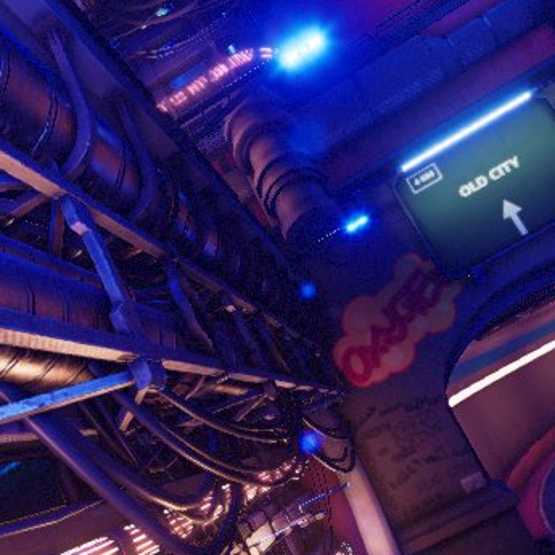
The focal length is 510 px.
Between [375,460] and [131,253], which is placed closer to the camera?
[131,253]

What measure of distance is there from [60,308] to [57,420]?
1.35m

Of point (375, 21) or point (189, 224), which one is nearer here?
point (189, 224)

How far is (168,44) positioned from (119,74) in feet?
124

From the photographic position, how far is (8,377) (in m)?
4.89

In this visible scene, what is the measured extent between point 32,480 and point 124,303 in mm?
6231

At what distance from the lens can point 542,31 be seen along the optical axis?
2699cm

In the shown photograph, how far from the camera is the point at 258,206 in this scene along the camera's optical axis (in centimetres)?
2873

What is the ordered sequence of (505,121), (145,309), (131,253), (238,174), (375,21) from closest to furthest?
1. (145,309)
2. (131,253)
3. (505,121)
4. (238,174)
5. (375,21)

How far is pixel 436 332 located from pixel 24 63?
19.9 meters

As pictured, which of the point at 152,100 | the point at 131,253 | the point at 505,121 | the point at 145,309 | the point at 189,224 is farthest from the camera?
the point at 505,121

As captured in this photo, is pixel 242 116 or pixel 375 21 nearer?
pixel 242 116

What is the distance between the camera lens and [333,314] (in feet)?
79.1

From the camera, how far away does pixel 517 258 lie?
2257cm

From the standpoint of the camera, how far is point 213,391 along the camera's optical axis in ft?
31.4

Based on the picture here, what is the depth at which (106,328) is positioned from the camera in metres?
6.00

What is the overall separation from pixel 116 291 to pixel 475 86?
26.1 metres

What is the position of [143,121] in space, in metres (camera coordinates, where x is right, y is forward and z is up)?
(-2.19, 9.25, 2.49)

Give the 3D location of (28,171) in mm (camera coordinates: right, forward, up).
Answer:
(-2600, 5830, 1049)

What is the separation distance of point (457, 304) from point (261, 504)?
12.1 m

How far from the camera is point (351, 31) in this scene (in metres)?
39.6

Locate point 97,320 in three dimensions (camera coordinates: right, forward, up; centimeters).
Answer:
(-199, 585, -53)

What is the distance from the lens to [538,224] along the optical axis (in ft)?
72.5
